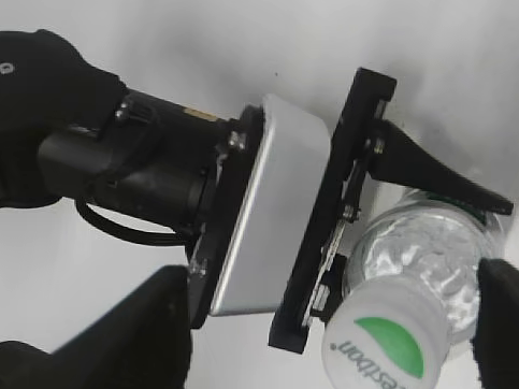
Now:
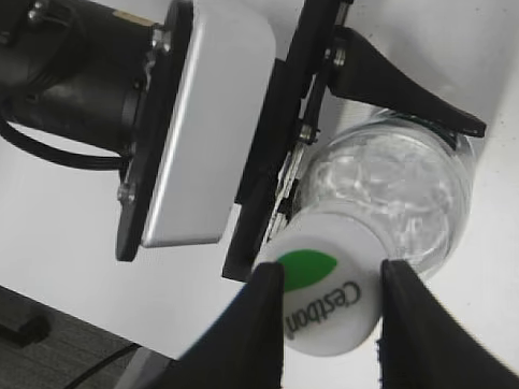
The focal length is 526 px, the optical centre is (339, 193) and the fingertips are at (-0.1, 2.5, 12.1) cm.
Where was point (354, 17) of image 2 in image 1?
[389, 110]
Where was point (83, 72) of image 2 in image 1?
[157, 161]
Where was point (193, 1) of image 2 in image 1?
[264, 108]
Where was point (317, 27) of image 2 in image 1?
[359, 122]
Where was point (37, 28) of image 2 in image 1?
[122, 125]
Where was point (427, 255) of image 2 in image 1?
[470, 323]
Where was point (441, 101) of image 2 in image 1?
[472, 184]
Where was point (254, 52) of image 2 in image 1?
[314, 150]
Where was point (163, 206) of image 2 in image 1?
[231, 280]
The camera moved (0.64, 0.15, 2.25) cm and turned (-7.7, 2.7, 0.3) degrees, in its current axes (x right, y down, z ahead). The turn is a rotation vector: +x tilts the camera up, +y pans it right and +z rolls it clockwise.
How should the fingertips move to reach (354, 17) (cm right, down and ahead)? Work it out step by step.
Match in image 1: (389, 110)
Lens distortion: small, but there's too little parallax to triangulate reliably
Depth ~ 26.8 cm
Right of the camera = (x - centre x) * depth / focal length = (354 - 339) * 26.8 / 526 = 0.8 cm
Down from the camera = (y - centre y) * depth / focal length = (17 - 193) * 26.8 / 526 = -9.0 cm
From the fingertips = (right, down, depth) - fingertips = (0.8, -9.0, 26.8) - (-0.1, 2.5, 12.1) = (0.9, -11.5, 14.7) cm
Between the fingers? no
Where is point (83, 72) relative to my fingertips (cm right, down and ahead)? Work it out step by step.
Match in image 1: (157, 161)
Lens distortion: small
With the camera's turn undone = (157, 161) rotated by (7.7, -2.7, -0.3) degrees = (125, 89)
Parallax in x = 125 - 83 = 42 px
Pixels from centre = 125 - 339 = -214 px
Depth = (focal length * move right - pixels from centre * move ahead) / parallax = (526 * 0.64 - (-214) * 2.25) / 42 = (336.64 - (-481.5)) / 42 = 818.14 / 42 = 19.5 cm
Right of the camera = (x - centre x) * depth / focal length = (83 - 339) * 19.5 / 526 = -9.5 cm
Down from the camera = (y - centre y) * depth / focal length = (72 - 193) * 19.5 / 526 = -4.5 cm
From the fingertips = (right, down, depth) - fingertips = (-9.5, -4.5, 19.5) - (-0.1, 2.5, 12.1) = (-9.4, -7.0, 7.4) cm
Between the fingers? no
